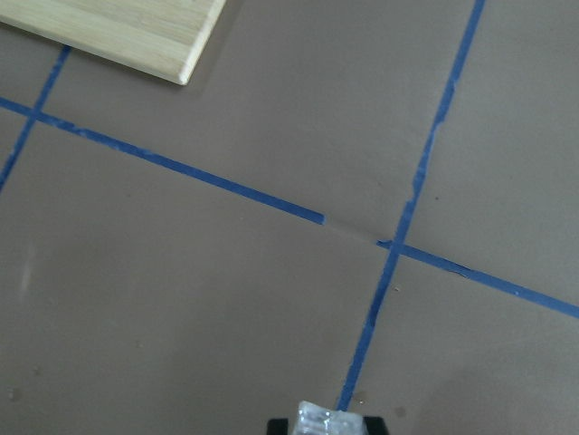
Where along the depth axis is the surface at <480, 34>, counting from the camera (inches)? Around 17.0 inches.
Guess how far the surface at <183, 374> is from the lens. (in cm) Around 37.9 centimetres.
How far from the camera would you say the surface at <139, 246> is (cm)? Around 40.5 centimetres.
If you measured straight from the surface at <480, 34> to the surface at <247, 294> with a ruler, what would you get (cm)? Around 35.3 centimetres.
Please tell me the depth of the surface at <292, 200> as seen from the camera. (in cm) Around 40.6 centimetres.
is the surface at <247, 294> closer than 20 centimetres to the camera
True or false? False.
